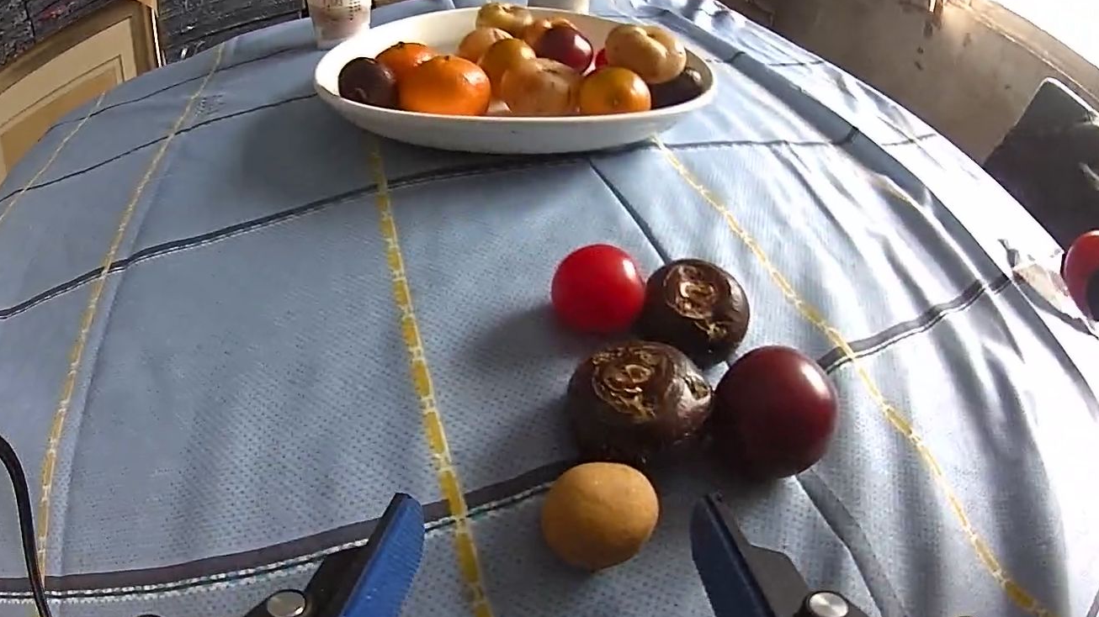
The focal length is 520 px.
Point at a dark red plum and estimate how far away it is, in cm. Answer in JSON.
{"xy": [773, 410], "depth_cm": 13.1}
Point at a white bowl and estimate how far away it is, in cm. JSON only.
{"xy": [512, 131], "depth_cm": 21.2}
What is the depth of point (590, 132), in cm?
22.1
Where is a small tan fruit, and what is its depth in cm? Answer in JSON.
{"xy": [601, 514], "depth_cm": 11.9}
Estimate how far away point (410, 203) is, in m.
0.22
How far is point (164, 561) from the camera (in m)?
0.12
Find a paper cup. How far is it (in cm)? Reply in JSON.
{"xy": [339, 2], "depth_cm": 35.0}
